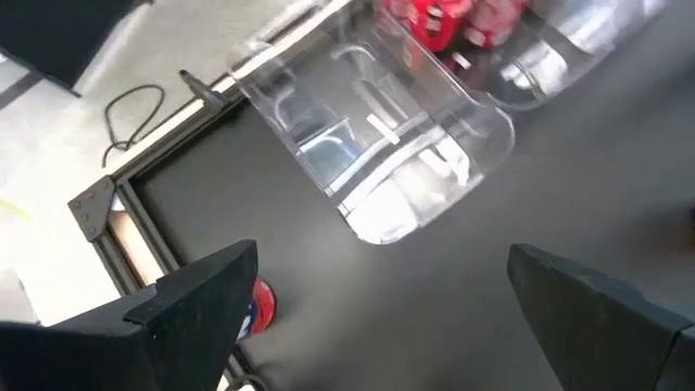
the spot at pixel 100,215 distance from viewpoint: 16.6 inches
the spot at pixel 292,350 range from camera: 15.3 inches
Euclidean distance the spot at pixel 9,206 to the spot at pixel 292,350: 67.8 inches
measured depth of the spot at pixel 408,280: 15.4 inches
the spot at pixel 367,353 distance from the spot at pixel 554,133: 13.0 inches
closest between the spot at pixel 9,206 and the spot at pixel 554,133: the spot at pixel 554,133
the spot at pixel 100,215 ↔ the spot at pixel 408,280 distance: 14.8 inches
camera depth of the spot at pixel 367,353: 15.0 inches
